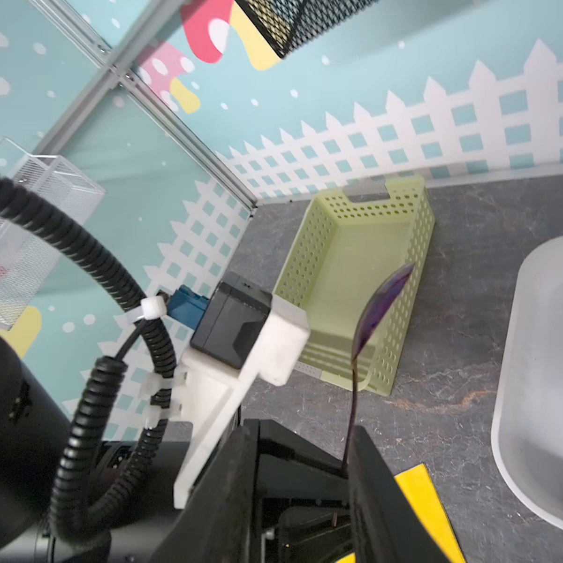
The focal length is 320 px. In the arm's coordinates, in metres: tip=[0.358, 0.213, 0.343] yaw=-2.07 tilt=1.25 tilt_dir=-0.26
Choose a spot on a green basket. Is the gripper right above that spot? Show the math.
Green basket: at (425, 229)
Where the gripper would land: (491, 519)
Gap right in the picture ≈ 0.036 m (measured parallel to the ground, though from here the point appears left of the landing spot)
Gap up in the picture ≈ 0.318 m
Picture right, in the arm's axes = (cos(yaw), sin(yaw)) = (cos(-2.07), sin(-2.07)) = (-0.479, -0.878)
Picture up, in the arm's axes = (-sin(yaw), cos(yaw)) = (0.878, -0.479)
Move = gap right * picture right + gap up * picture up = 0.036 * (-0.479, -0.878) + 0.318 * (0.878, -0.479) = (0.262, -0.184) m
Goal = tip + move = (0.358, 0.213) + (0.262, -0.184) = (0.620, 0.029) m
Distance to move = sqrt(0.262^2 + (-0.184)^2) = 0.320 m
Lined up (within 0.02 m)? 0.320 >= 0.02, so no
